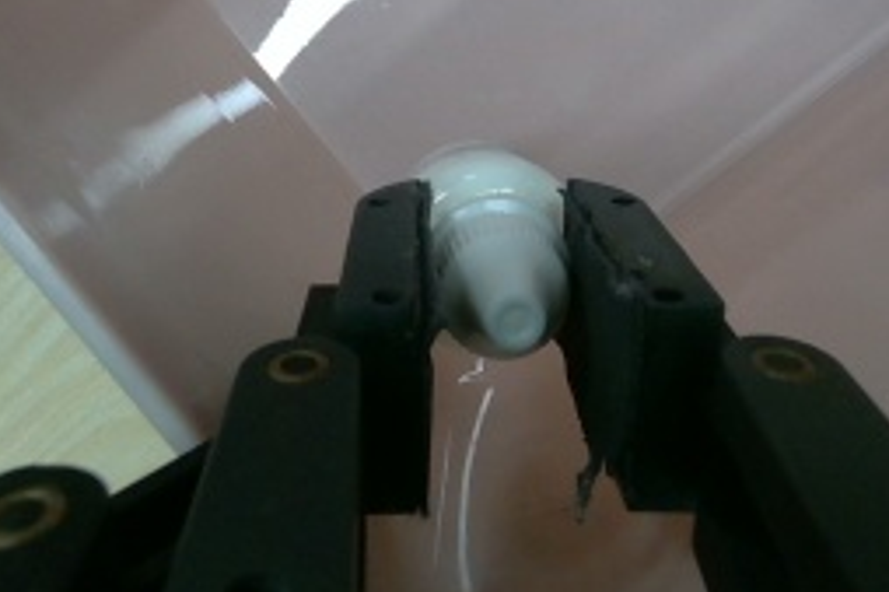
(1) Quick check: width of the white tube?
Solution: 0.6 inches
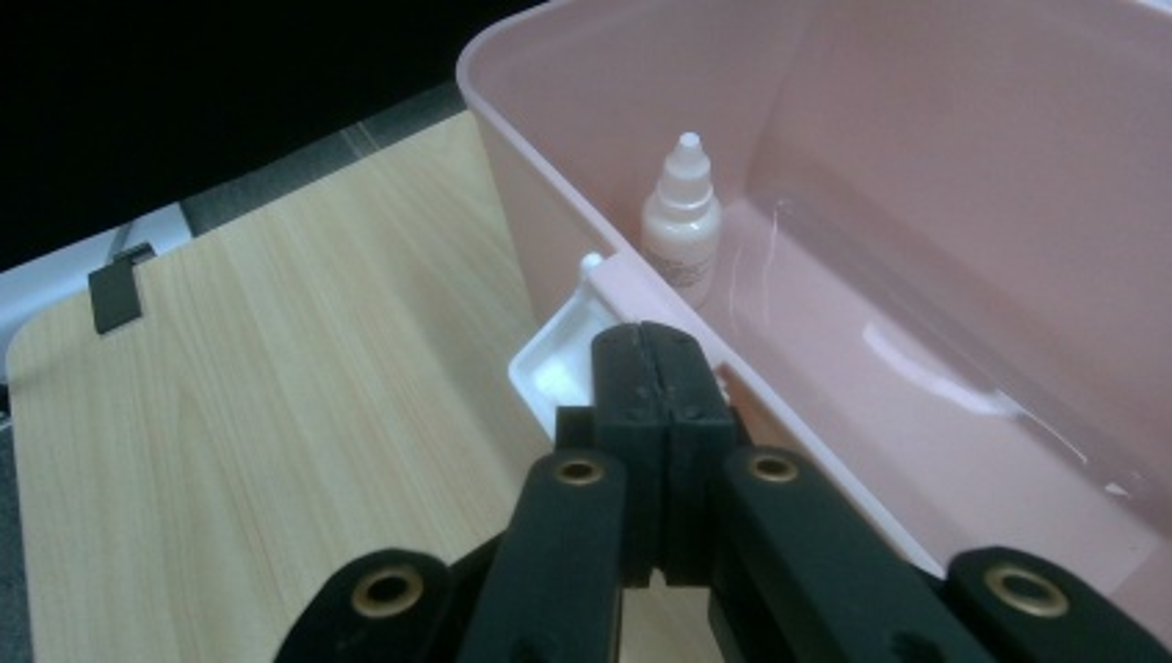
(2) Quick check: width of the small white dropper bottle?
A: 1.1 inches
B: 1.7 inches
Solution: A
